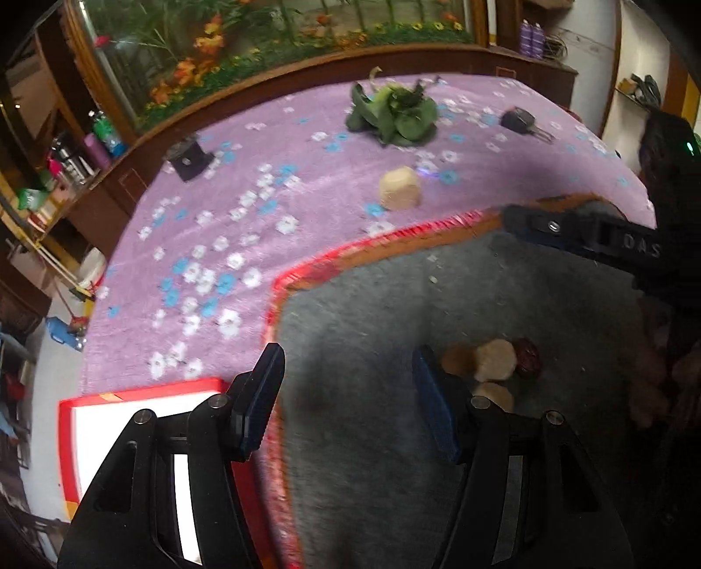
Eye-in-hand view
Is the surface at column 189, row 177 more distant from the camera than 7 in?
yes
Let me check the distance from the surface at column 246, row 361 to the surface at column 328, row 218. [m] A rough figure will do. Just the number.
0.15
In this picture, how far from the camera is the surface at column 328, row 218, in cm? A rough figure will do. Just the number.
25
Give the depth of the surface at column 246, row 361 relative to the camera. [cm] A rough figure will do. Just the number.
19
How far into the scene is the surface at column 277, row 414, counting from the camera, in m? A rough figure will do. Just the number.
0.16
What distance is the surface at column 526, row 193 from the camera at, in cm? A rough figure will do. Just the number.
23
